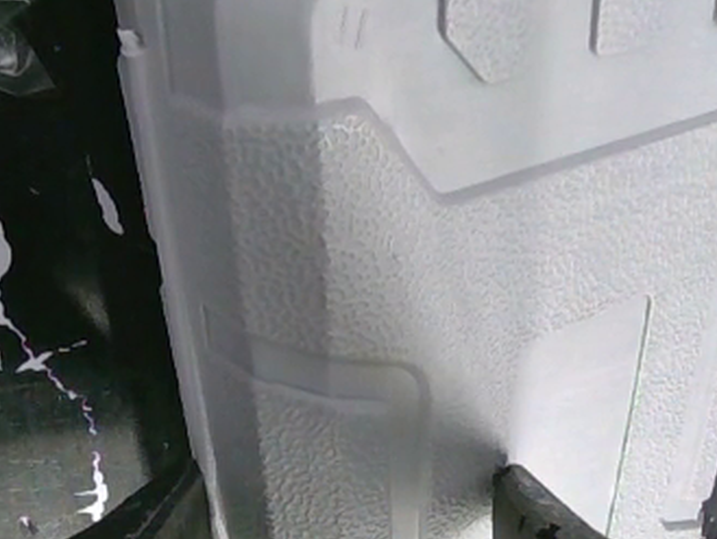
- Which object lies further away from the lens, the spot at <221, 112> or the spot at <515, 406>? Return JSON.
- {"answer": "spot at <515, 406>"}
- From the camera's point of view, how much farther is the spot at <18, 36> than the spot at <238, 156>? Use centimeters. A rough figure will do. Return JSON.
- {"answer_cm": 2}
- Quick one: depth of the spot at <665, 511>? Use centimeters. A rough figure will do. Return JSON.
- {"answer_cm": 18}
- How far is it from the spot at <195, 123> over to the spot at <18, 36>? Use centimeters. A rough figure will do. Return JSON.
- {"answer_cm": 4}
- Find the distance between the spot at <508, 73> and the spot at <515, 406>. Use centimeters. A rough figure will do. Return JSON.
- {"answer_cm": 5}
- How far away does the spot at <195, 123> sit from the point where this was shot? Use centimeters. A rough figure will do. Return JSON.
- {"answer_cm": 10}
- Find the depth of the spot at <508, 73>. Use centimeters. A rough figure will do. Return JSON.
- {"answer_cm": 11}
